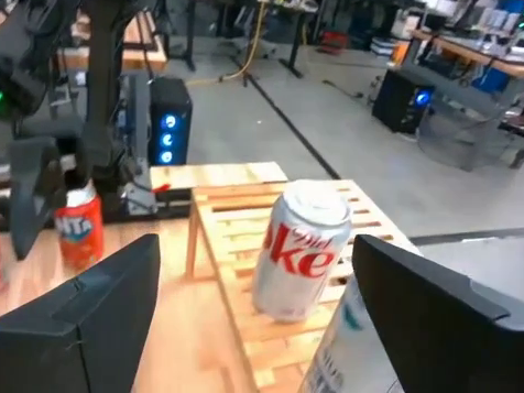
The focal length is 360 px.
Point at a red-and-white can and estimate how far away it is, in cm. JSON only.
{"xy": [308, 232], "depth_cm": 26.4}
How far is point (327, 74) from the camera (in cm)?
461.1
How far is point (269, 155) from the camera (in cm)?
266.9
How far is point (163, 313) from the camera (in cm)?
51.3
